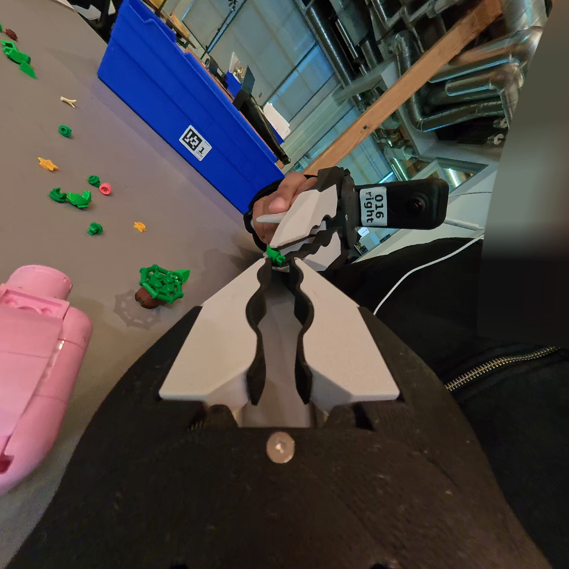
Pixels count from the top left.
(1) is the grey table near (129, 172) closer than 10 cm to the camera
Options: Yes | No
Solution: No
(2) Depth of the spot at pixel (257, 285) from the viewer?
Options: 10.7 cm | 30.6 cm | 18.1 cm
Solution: 10.7 cm
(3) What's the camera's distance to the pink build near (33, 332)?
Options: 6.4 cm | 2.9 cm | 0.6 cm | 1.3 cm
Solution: 6.4 cm
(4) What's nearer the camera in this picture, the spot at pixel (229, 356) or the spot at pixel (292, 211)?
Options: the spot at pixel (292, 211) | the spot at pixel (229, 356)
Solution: the spot at pixel (229, 356)
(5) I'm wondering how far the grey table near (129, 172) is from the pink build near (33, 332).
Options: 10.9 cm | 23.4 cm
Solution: 23.4 cm
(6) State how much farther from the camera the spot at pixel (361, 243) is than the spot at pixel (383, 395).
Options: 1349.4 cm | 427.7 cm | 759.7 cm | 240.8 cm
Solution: 427.7 cm
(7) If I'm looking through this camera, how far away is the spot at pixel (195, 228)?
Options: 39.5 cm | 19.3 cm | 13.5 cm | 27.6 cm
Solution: 27.6 cm
